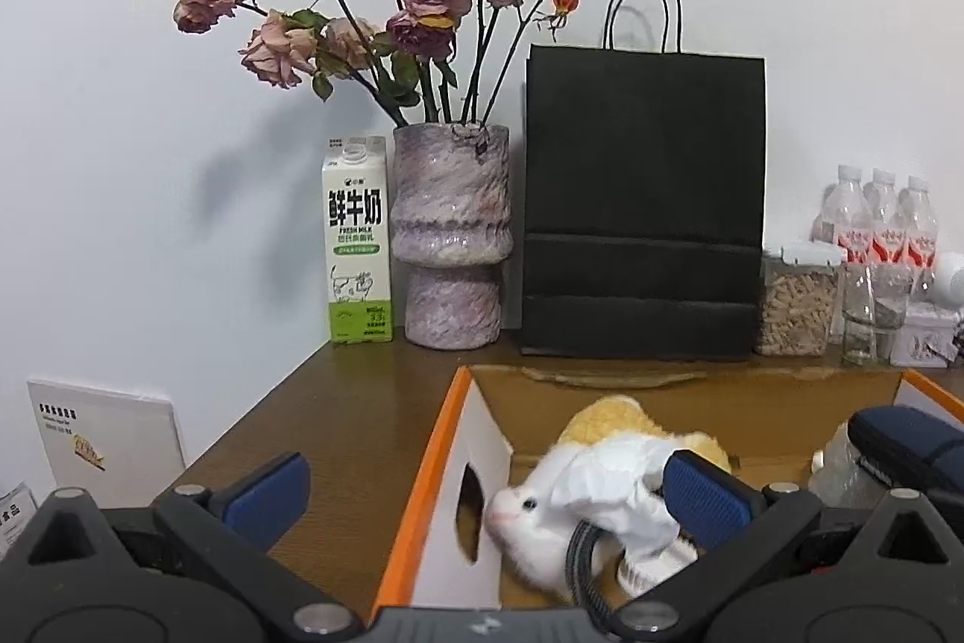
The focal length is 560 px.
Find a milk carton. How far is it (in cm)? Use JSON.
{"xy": [353, 167], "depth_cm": 58.3}
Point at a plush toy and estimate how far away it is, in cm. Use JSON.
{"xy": [531, 530], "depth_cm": 23.5}
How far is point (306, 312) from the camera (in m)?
0.74
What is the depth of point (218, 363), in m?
0.78
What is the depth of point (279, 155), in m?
0.69
